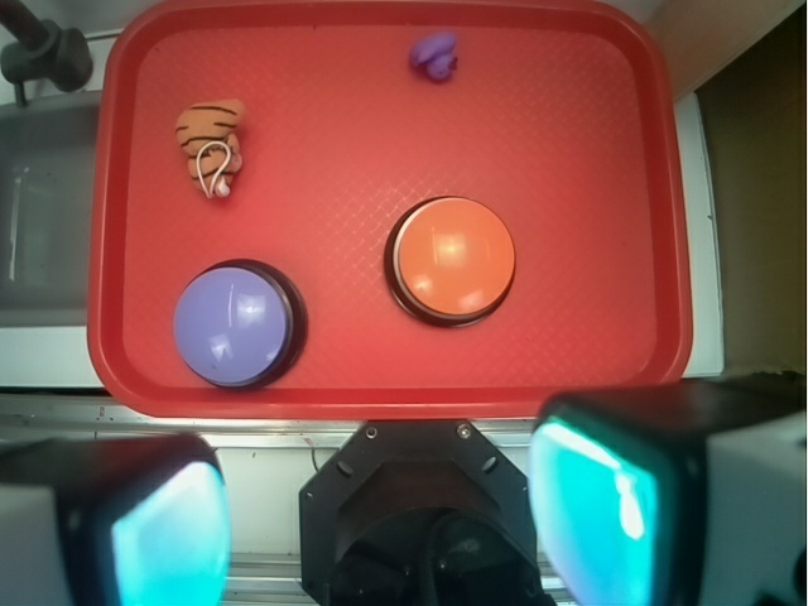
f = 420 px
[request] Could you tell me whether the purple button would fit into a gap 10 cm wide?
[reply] yes
